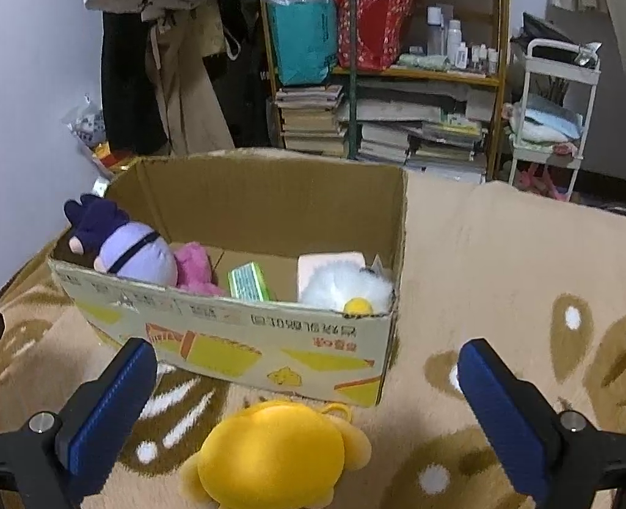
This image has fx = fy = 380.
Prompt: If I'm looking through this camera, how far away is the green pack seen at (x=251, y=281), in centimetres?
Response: 27.4 centimetres

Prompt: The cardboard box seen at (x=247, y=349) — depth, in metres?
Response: 0.228 metres

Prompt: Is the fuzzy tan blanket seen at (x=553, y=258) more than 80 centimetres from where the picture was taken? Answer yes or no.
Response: no

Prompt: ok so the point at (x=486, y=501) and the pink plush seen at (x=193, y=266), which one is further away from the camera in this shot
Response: the pink plush seen at (x=193, y=266)

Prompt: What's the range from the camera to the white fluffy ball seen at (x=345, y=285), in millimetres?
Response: 213 millimetres

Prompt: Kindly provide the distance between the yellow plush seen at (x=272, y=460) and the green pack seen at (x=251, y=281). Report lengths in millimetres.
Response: 130 millimetres

